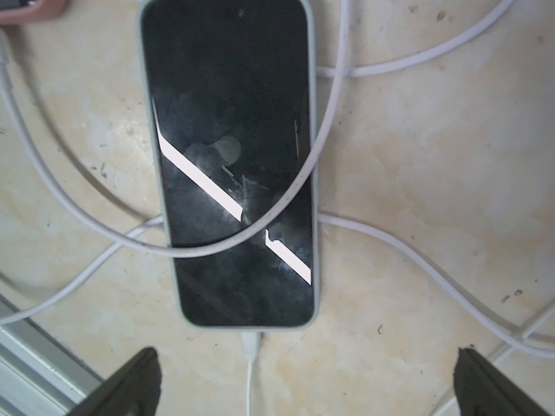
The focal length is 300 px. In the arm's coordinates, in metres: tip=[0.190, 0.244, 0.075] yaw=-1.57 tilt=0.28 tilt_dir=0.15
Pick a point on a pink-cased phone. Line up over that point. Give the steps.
Pink-cased phone: at (46, 6)
Where the gripper would land: (316, 265)
Offset right in the picture ~ -0.120 m
Offset up in the picture ~ 0.112 m
Picture right, in the arm's axes = (cos(yaw), sin(yaw)) = (cos(-1.57), sin(-1.57)) = (0.001, -1.000)
Picture up, in the arm's axes = (-sin(yaw), cos(yaw)) = (1.000, 0.001)
Move = offset right * picture right + offset up * picture up = -0.120 * (0.001, -1.000) + 0.112 * (1.000, 0.001) = (0.112, 0.120) m
New position = tip + move = (0.190, 0.244) + (0.112, 0.120) = (0.302, 0.364) m
Length of the move = sqrt(0.112**2 + 0.120**2) = 0.164 m
Lined up already (within 0.02 m)? 0.164 >= 0.02, so no
